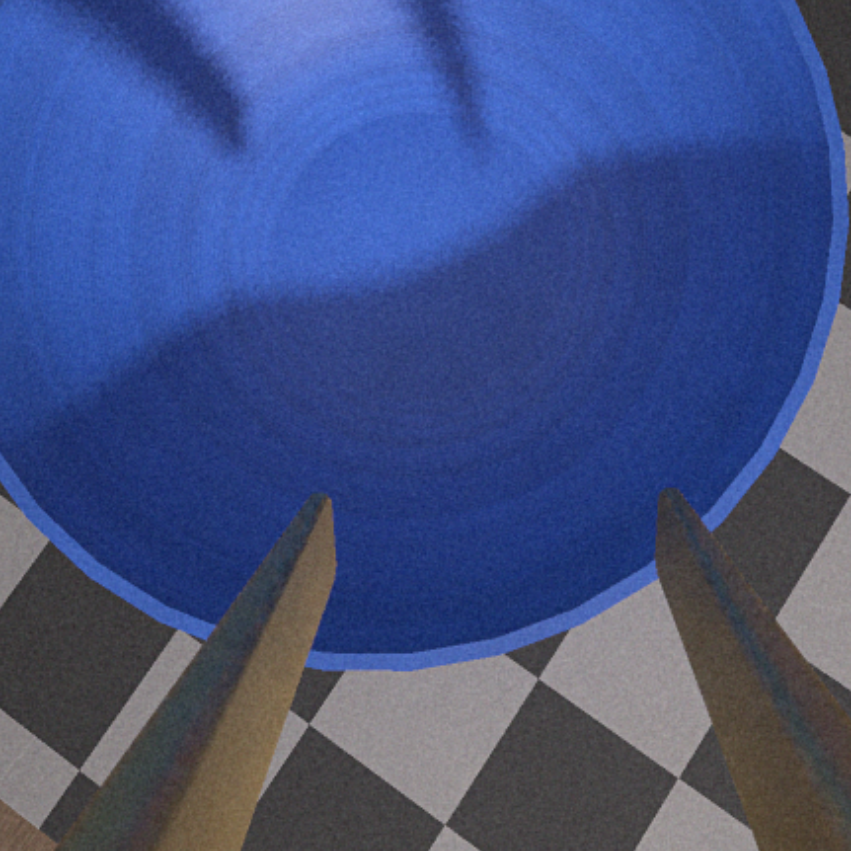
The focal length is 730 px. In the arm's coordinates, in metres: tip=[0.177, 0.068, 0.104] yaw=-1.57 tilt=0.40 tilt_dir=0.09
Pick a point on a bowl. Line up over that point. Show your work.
Bowl: pixel (391, 216)
Going straight down, the gripper lands at: (504, 504)
Gap right in the picture: about -0.030 m
Gap up in the picture: about 0.074 m
Picture right, in the arm's axes = (cos(yaw), sin(yaw)) = (cos(-1.57), sin(-1.57)) = (0.001, -1.000)
Picture up, in the arm's axes = (-sin(yaw), cos(yaw)) = (1.000, 0.001)
Move = gap right * picture right + gap up * picture up = -0.030 * (0.001, -1.000) + 0.074 * (1.000, 0.001) = (0.074, 0.030) m
Target = tip + move = (0.177, 0.068) + (0.074, 0.030) = (0.251, 0.098) m
Length of the move = sqrt(0.074^2 + 0.030^2) = 0.080 m
Already lined up (within 0.02 m)? 0.080 >= 0.02, so no
